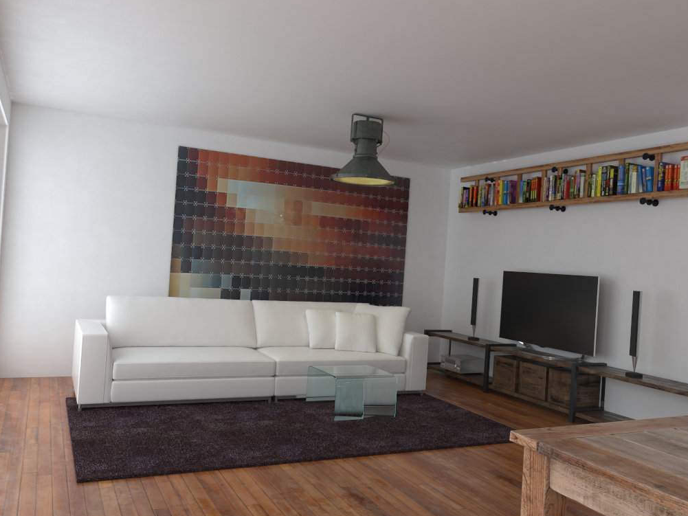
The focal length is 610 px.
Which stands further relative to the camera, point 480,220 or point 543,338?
point 480,220

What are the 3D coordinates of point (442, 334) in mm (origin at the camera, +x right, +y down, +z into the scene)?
(1146, 891, 7055)

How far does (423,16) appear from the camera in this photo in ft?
10.0

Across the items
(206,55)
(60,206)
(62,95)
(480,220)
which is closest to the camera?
(206,55)

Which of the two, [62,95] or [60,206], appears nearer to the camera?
[62,95]

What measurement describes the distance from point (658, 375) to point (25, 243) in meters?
5.63

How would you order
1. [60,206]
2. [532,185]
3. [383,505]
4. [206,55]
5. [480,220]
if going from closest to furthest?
[383,505]
[206,55]
[60,206]
[532,185]
[480,220]

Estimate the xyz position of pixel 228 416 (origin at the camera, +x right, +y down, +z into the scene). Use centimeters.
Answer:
(-88, 121, 463)

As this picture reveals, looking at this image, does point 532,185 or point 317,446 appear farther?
point 532,185

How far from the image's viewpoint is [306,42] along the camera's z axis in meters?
3.52

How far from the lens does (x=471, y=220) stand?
286 inches

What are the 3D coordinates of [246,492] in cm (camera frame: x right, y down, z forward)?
(-52, 124, 323)

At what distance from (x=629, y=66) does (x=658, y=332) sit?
2.39 meters

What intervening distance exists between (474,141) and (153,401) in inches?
147

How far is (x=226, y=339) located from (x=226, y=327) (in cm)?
11

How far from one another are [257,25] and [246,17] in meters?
0.11

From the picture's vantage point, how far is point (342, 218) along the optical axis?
702 cm

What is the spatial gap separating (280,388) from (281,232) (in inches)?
80.5

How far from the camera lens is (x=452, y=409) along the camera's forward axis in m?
5.35

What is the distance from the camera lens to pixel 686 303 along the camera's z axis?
188 inches

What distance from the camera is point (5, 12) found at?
133 inches

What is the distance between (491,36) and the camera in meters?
3.26

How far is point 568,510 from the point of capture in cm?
326
